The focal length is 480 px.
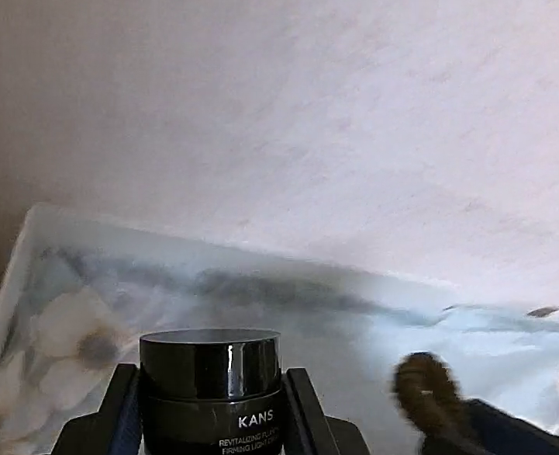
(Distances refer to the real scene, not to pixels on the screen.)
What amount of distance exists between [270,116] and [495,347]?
0.878ft

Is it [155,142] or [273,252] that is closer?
[155,142]

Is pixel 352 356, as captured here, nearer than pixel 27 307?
No

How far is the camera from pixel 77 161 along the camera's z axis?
223mm

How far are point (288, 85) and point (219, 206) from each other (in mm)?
81

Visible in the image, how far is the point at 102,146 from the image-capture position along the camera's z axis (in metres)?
0.220

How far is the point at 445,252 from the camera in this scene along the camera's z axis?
0.297m

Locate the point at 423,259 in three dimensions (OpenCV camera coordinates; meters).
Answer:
(0.094, 0.019, 0.301)

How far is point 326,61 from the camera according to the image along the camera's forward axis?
0.195m

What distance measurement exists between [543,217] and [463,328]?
115 mm

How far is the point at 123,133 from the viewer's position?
0.216m

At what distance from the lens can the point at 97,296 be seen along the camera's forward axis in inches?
10.03

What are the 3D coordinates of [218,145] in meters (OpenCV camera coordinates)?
(-0.029, -0.039, 0.226)

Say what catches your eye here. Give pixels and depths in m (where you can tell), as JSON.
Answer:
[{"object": "floral cloth", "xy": [58, 344], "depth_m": 0.228}, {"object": "black jar", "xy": [211, 406], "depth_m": 0.103}, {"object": "hair tie", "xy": [426, 390]}]

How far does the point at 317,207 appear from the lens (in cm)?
26.0

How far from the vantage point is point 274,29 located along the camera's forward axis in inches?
7.19

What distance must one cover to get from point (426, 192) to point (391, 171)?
2.8cm

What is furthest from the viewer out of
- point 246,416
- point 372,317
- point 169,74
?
point 372,317
